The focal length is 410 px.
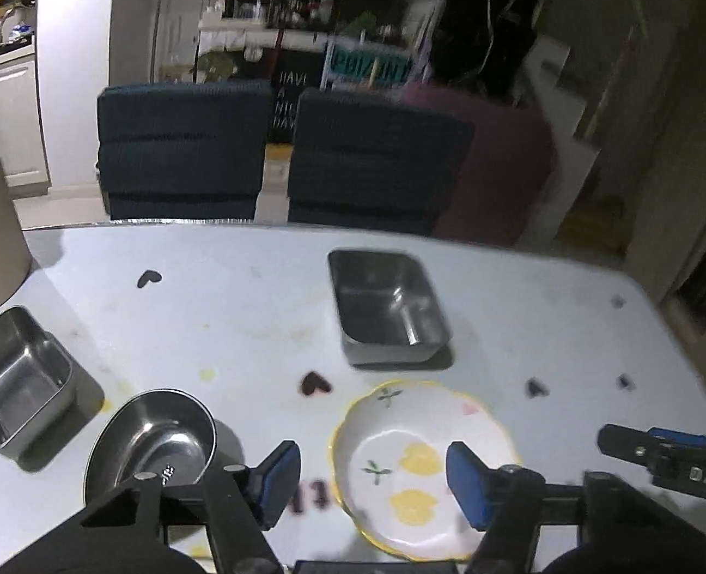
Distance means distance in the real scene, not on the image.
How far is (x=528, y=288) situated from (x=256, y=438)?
0.41 metres

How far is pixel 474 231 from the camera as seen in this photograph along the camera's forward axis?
2.05m

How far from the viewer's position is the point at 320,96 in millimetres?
743

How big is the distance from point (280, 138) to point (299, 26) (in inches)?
22.89

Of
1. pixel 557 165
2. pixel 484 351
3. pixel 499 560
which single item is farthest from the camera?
pixel 557 165

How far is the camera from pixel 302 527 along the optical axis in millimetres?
253

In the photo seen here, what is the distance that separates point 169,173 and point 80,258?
0.44m

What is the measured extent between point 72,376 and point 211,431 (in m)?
0.13

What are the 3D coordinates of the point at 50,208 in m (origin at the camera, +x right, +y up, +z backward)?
(-1.652, 0.514, -1.771)

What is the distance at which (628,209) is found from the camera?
2.41 meters

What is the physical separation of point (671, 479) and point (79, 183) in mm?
2455

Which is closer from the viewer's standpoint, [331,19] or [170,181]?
[170,181]

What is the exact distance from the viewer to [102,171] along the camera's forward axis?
0.78 m

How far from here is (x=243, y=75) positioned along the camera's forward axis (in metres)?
1.70

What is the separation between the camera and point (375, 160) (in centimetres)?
84.4

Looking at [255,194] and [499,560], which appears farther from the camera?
[255,194]

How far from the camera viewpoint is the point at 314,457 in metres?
0.30

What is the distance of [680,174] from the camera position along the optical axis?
6.403 feet

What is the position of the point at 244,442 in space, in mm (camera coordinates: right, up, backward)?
(-87, -120, -297)

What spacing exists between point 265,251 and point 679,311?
2705 millimetres

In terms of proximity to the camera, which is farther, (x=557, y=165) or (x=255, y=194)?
(x=557, y=165)

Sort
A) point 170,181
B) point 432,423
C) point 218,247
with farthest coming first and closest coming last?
point 170,181 > point 218,247 > point 432,423

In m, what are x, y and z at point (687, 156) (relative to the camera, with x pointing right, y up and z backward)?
(2.096, 0.970, -1.871)
